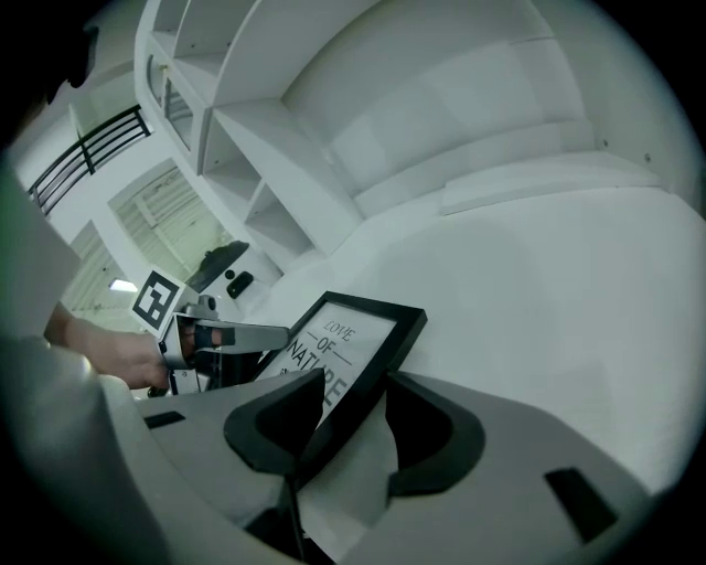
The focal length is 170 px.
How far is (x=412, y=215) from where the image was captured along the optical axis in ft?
1.093

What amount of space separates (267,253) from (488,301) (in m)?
0.659

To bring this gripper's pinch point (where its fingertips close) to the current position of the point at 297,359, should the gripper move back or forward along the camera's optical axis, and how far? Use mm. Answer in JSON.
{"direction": "forward", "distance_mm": 47}

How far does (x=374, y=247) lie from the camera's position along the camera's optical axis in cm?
31.7

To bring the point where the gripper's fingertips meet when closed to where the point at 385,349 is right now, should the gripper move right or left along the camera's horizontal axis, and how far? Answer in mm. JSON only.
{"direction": "right", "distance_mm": 32}

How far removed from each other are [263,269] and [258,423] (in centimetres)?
101.0

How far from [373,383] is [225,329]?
15.4 centimetres

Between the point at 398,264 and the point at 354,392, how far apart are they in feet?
0.553

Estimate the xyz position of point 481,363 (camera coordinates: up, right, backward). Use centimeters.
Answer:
(-4.9, 8.2, -8.6)

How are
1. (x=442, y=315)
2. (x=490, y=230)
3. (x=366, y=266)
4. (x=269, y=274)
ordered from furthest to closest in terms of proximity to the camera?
(x=269, y=274), (x=366, y=266), (x=490, y=230), (x=442, y=315)

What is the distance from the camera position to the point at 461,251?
170 mm

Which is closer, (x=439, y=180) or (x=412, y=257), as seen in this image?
(x=412, y=257)

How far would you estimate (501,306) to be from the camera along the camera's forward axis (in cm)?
10.2

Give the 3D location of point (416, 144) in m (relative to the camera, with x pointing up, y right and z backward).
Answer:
(0.369, 0.164, -0.339)

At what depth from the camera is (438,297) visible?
0.146 meters

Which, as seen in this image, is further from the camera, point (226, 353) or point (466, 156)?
point (466, 156)

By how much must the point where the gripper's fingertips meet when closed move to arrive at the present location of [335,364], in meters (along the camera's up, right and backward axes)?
(-0.014, -0.008, -0.027)

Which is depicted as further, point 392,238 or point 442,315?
point 392,238

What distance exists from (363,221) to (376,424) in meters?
0.541

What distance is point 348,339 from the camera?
145mm

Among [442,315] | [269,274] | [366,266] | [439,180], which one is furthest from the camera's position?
[269,274]

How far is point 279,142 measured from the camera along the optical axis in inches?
13.44

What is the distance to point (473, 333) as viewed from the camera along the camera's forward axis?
0.102 metres

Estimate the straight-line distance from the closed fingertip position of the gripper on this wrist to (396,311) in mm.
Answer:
63

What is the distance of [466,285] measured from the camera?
0.136 m

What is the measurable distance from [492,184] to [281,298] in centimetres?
52.5

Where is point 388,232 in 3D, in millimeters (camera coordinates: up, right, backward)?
(113, 75, -335)
